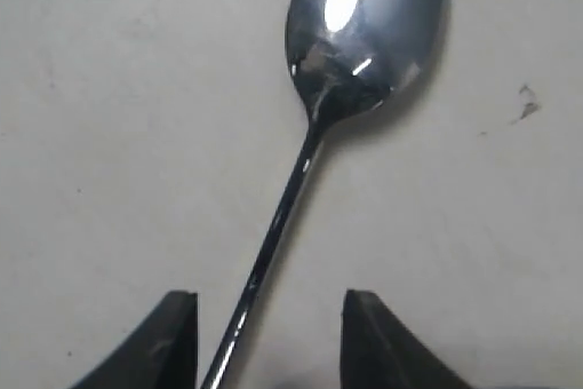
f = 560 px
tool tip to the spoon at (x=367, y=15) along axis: 5 cm.
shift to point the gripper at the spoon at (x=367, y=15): 3 cm to the right, 6 cm up.
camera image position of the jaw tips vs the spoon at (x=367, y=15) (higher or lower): Lower.
